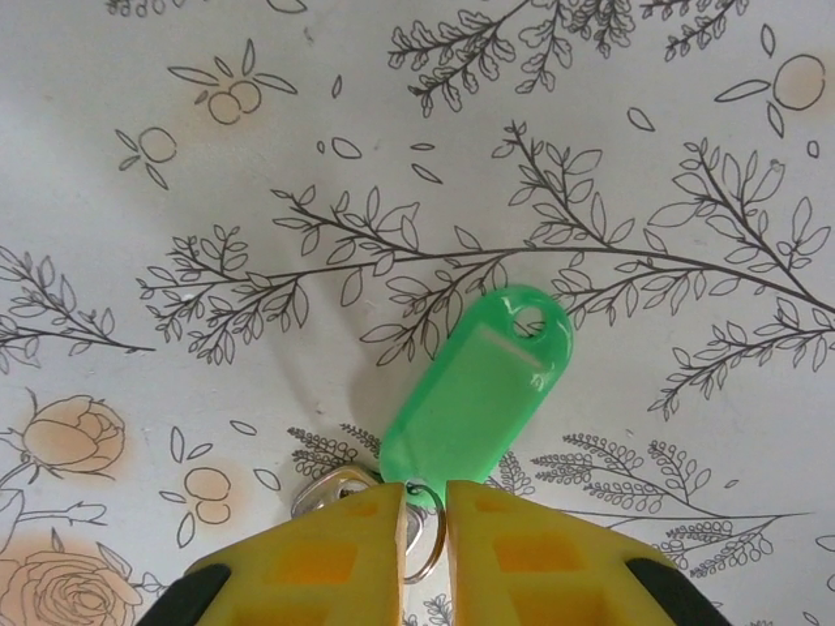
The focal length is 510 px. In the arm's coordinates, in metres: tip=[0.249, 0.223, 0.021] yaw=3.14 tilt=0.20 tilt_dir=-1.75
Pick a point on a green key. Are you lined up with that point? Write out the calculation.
Green key: at (476, 385)
Spot straight below the gripper: (425, 481)
Offset right in the picture ≈ 0.010 m
Offset up in the picture ≈ 0.020 m
Picture right, in the arm's axes = (cos(yaw), sin(yaw)) = (cos(3.14), sin(3.14)) = (-1.000, 0.002)
Picture up, in the arm's axes = (-sin(yaw), cos(yaw)) = (-0.002, -1.000)
Move = offset right × picture right + offset up × picture up = 0.010 × (-1.000, 0.002) + 0.020 × (-0.002, -1.000) = (-0.010, -0.020) m
Target = tip + move = (0.249, 0.223) + (-0.010, -0.020) = (0.239, 0.203) m
Length of the move = √((-0.010)² + (-0.020)²) = 0.022 m
Lined up (within 0.02 m)? 0.022 ≥ 0.02, so no
